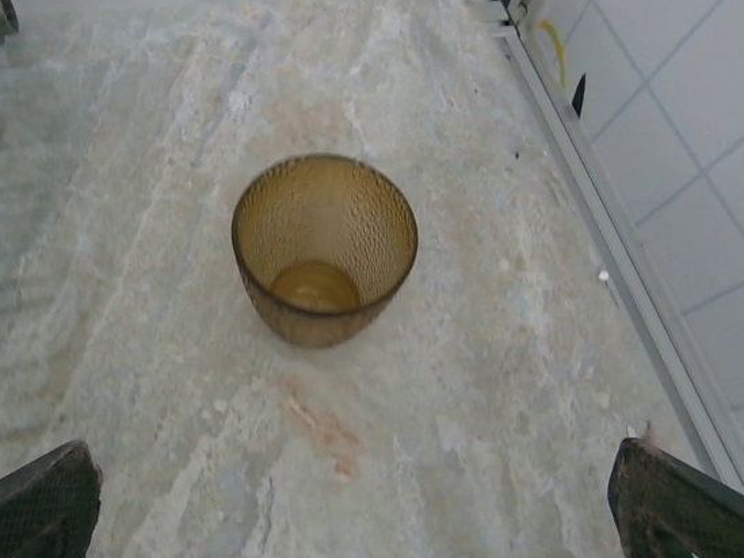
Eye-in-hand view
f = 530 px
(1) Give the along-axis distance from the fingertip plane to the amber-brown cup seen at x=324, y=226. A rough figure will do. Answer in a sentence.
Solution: The forward distance from the fingertips along the tool axis to the amber-brown cup seen at x=324, y=226 is 17 cm.
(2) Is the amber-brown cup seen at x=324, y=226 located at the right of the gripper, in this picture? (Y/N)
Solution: N
